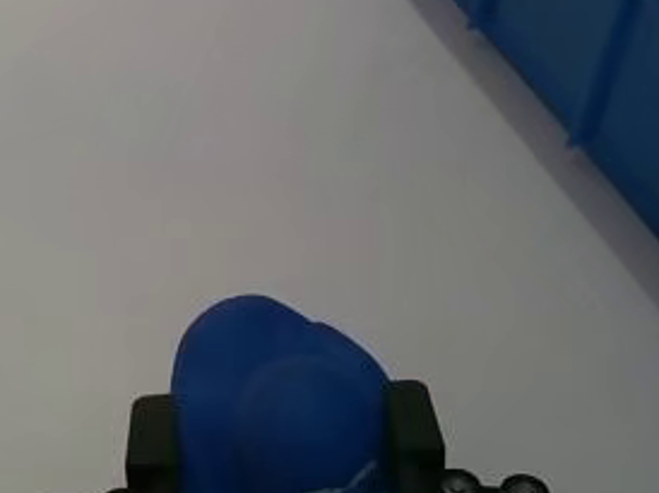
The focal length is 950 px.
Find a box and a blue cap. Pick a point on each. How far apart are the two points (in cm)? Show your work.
Box: at (588, 61), depth ≈ 21.6 cm
Blue cap: at (280, 434), depth ≈ 14.8 cm
Gap across the image ≈ 9.6 cm
Depth gap = 21.6 - 14.8 = 6.8 cm
Straight-line distance = √(gap across the image² + depth gap²) = √(9.6² + 6.8²) = 11.8 cm
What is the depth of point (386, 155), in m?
0.238
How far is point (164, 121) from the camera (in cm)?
24.6
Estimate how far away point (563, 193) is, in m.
0.228
